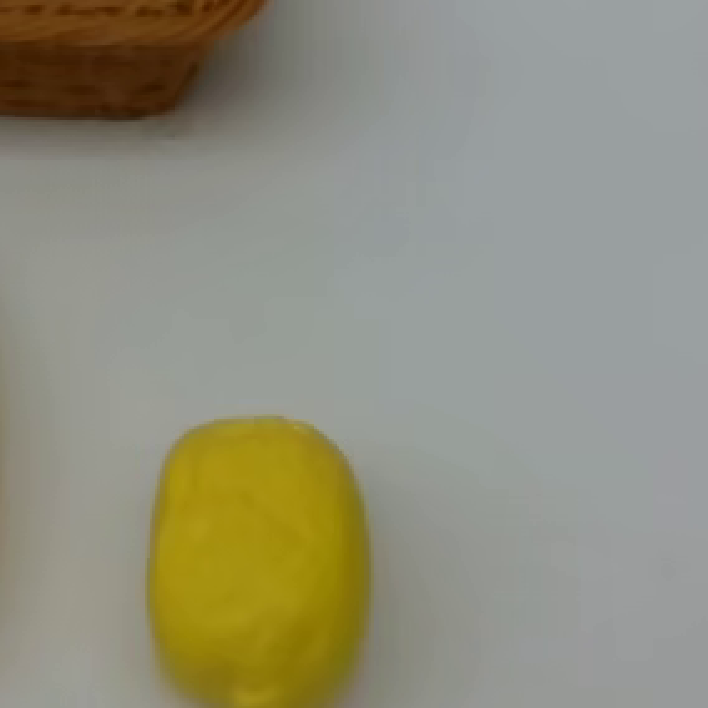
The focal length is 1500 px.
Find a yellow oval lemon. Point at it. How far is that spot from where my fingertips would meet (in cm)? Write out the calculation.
Where the fingertips would meet: at (231, 674), depth ≈ 12.0 cm
Yellow oval lemon: at (260, 529), depth ≈ 37.4 cm
Forward = object depth - fingertip depth = 37.4 - 12.0 = 25.4 cm
Right of the fingertips ≈ 1.7 cm
Down from the fingertips ≈ 2.9 cm
Distance = sqrt(forward^2 + right^2 + down^2) = sqrt(25.4^2 + 1.7^2 + 2.9^2) = 25.6 cm
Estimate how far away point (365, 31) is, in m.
0.591
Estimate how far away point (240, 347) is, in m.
0.484
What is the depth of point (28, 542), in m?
0.437
